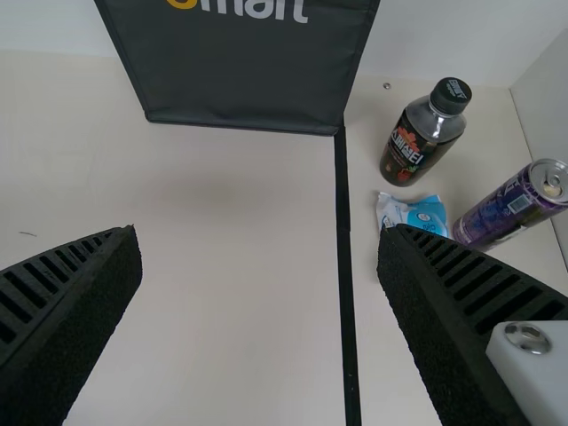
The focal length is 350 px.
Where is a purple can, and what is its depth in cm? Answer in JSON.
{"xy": [500, 216], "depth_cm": 39.7}
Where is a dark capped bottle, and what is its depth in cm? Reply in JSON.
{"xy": [413, 146], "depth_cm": 42.6}
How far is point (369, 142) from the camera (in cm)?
54.0
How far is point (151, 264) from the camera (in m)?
0.431
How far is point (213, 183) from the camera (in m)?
0.485
